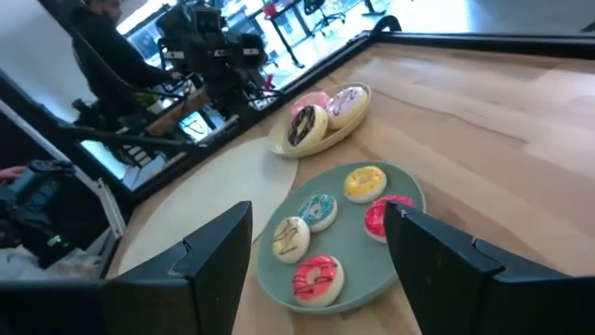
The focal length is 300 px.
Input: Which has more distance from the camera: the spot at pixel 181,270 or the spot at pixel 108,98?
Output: the spot at pixel 108,98
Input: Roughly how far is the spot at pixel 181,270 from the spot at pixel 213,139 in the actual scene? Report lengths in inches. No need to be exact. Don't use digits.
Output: twenty-eight inches
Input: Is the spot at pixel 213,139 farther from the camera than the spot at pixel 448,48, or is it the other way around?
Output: the spot at pixel 213,139
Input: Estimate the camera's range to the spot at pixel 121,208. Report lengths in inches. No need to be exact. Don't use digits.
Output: twenty-nine inches
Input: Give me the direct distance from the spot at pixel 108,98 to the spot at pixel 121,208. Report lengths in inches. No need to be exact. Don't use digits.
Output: fifty-six inches
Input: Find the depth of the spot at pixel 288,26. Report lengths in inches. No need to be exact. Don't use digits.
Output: one hundred seventy inches
